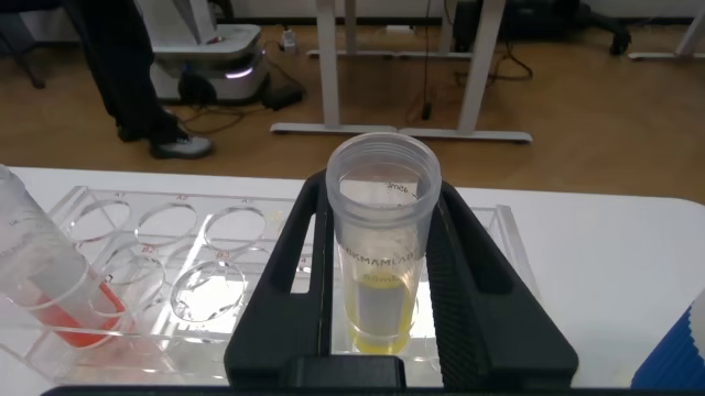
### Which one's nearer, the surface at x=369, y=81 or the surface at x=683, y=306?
the surface at x=683, y=306

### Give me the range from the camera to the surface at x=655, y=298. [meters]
0.22m

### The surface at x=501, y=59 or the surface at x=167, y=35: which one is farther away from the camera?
the surface at x=501, y=59

